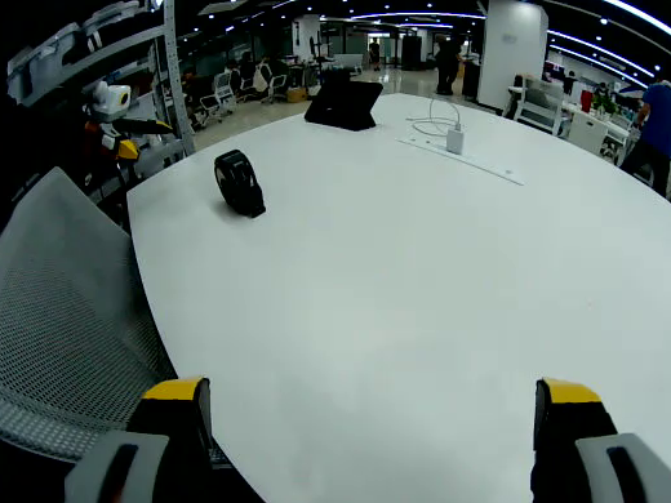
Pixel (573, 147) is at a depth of 0.64m.
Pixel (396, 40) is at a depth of 4.91m.
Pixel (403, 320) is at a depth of 0.24m.
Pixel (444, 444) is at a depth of 0.15m.
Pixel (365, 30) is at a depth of 4.81m.
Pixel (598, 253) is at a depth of 0.27m.
